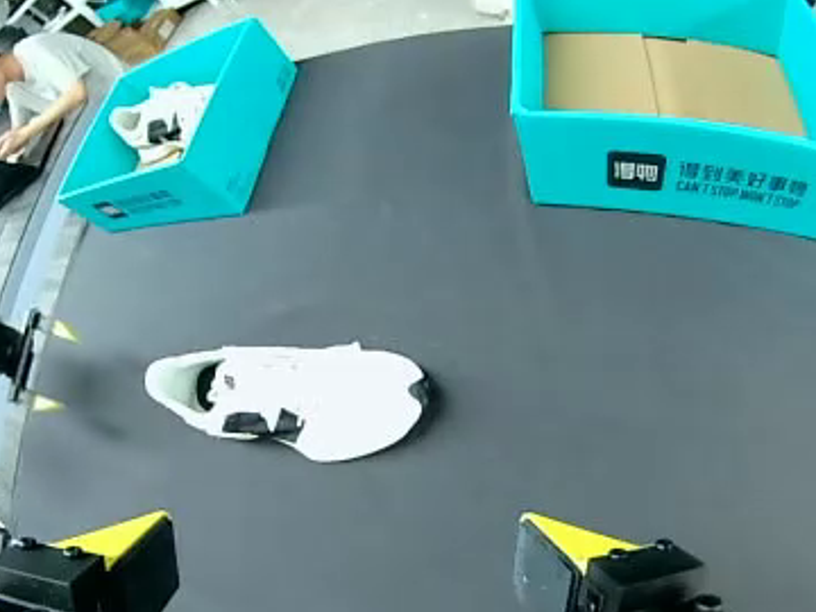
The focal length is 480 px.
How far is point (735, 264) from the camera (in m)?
0.349
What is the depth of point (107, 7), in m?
2.760
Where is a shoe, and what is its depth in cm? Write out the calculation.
Position in the image: (295, 400)
Edge pixels: (285, 347), (288, 447)
Size in pixels = sqrt((288 - 285)**2 + (447 - 347)**2) = 100 px
Real size ~ 10.5 cm
Distance = focal length * real size / size in pixels = 480 * 10.5 / 100 = 50.4 cm
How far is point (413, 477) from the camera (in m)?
0.446
